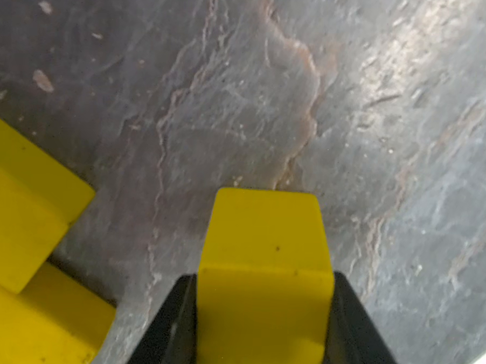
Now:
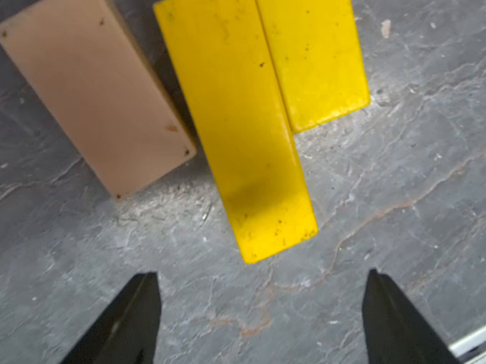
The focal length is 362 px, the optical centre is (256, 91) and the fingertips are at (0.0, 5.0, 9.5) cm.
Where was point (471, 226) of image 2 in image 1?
[364, 236]
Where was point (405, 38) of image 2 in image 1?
[75, 75]
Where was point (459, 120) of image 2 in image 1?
[233, 121]
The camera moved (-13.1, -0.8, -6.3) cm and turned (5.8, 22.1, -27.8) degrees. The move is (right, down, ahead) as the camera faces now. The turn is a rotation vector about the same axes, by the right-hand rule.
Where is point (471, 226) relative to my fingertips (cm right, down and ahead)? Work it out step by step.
Same point in image 1: (364, 236)
Lens distortion: small
Without the rotation = (364, 236) rotated by (-5.8, -22.1, 27.8) degrees = (136, 281)
Parallax in x = 136 - 471 = -335 px
Pixels from centre = 136 - 256 = -120 px
Depth = (focal length * move right - pixels from centre * move ahead) / parallax = (362 * (-13.1) - (-120) * (-6.3)) / (-335) = (-4742.2 - 756) / (-335) = -5498.2 / (-335) = 16.4 cm
Right of the camera ~ 9.7 cm
Down from the camera ~ 5.8 cm
From the fingertips = (right, down, depth) - fingertips = (9.7, 5.8, 16.4) - (0.0, 5.0, 9.5) = (9.7, 0.8, 6.9) cm
Would closing now pinch that exact spot? no
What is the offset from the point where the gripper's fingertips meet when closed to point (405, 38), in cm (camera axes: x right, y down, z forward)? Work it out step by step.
Same point in image 1: (75, 75)
Lens distortion: small
Without the rotation = (75, 75) rotated by (-5.8, -22.1, 27.8) degrees = (-111, -38)
Parallax in x = -111 - 405 = -516 px
Pixels from centre = -111 - 256 = -367 px
Depth = (focal length * move right - pixels from centre * move ahead) / parallax = (362 * (-13.1) - (-367) * (-6.3)) / (-516) = (-4742.2 - 2312.1) / (-516) = -7054.3 / (-516) = 13.7 cm
Right of the camera = (x - centre x) * depth / focal length = (405 - 256) * 13.7 / 362 = 5.6 cm
Down from the camera = (y - centre y) * depth / focal length = (38 - 91) * 13.7 / 362 = -2.0 cm
From the fingertips = (right, down, depth) - fingertips = (5.6, -2.0, 13.7) - (0.0, 5.0, 9.5) = (5.6, -7.0, 4.2) cm
Would closing now pinch that exact spot? no
